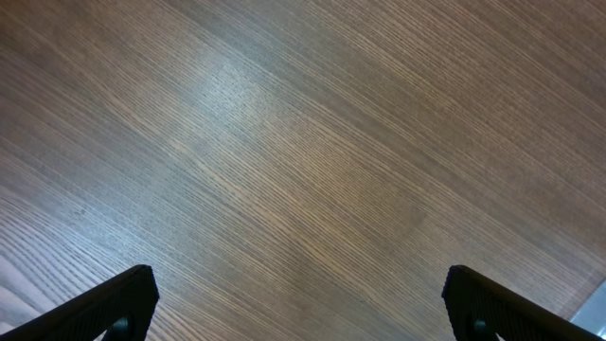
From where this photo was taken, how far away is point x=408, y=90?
28.0cm
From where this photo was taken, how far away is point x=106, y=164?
28.0cm
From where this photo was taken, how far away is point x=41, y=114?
27.5cm
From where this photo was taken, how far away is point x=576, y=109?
28.4cm
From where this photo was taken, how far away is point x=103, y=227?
28.4cm
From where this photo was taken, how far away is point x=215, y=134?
28.0cm
